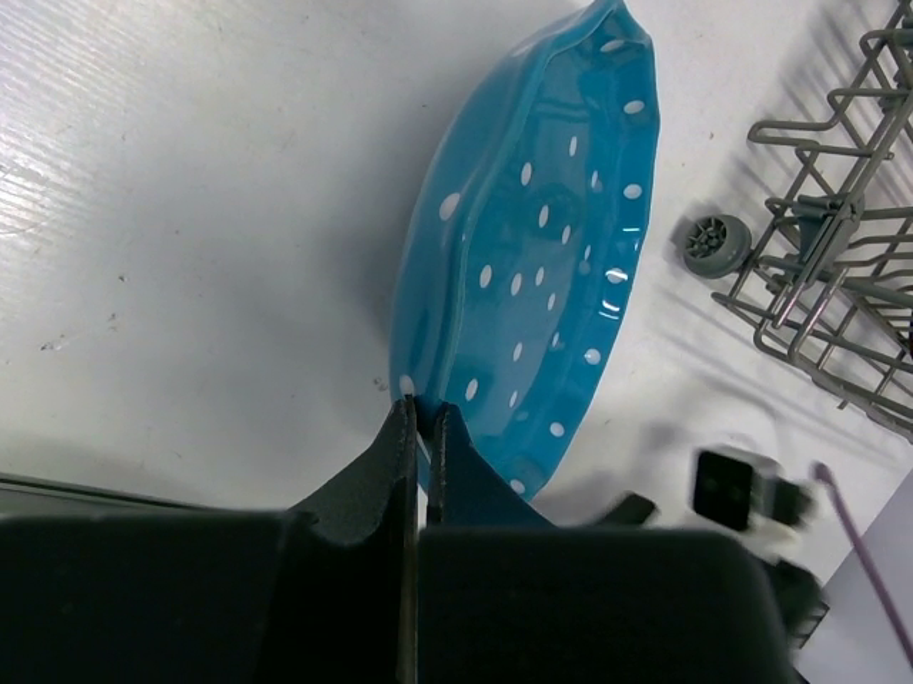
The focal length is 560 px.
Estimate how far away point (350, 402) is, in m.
0.269
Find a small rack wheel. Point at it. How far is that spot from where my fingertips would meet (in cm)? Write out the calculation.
Where the fingertips would meet: at (432, 412), depth ≈ 14.9 cm
Small rack wheel: at (715, 248), depth ≈ 29.7 cm
Forward = object depth - fingertip depth = 29.7 - 14.9 = 14.8 cm
Right of the fingertips ≈ 14.5 cm
Down from the fingertips ≈ -7.0 cm
Total distance = sqrt(forward^2 + right^2 + down^2) = sqrt(14.8^2 + 14.5^2 + (-7.0)^2) = 21.9 cm
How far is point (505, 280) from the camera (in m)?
0.223
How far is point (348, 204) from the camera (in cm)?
22.9
